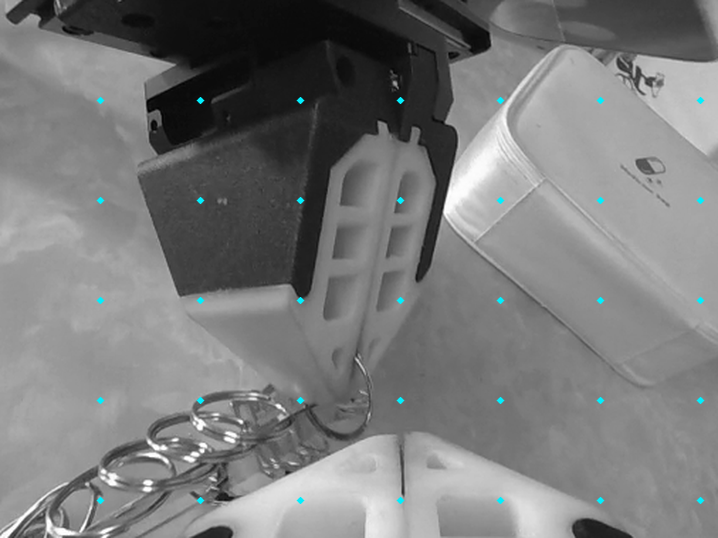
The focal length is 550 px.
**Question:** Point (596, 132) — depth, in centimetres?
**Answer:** 44.4

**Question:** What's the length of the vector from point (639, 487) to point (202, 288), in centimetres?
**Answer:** 39.8

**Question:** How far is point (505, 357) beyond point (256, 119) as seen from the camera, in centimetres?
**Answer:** 29.4

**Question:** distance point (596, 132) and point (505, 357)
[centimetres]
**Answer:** 20.3

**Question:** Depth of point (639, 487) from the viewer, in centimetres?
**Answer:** 39.8

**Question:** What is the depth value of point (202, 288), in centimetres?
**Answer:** 12.0

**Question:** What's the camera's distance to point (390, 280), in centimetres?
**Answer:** 13.7

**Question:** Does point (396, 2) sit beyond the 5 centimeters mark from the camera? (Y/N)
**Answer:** Y

